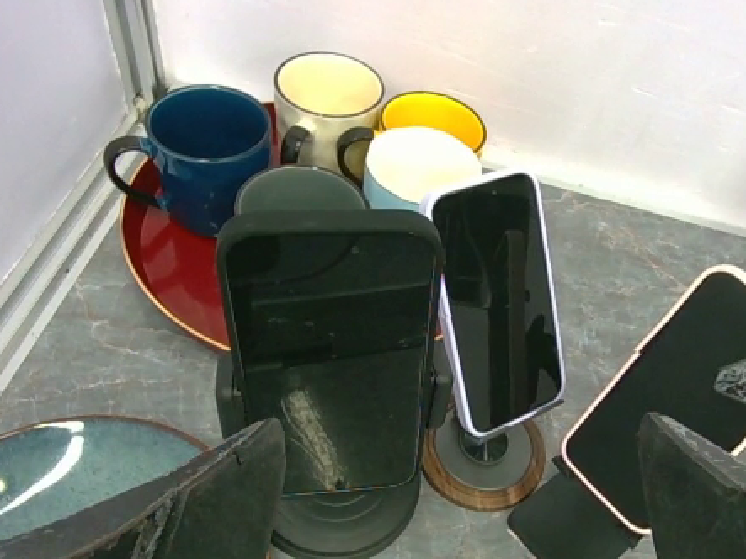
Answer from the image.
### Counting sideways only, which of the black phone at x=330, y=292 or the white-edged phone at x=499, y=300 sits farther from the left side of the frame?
the white-edged phone

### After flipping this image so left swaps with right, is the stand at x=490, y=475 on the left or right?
left

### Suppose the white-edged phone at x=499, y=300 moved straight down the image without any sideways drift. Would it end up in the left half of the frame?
no

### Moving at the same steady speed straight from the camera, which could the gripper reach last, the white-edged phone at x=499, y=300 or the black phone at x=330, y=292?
the white-edged phone

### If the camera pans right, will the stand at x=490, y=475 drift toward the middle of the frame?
yes

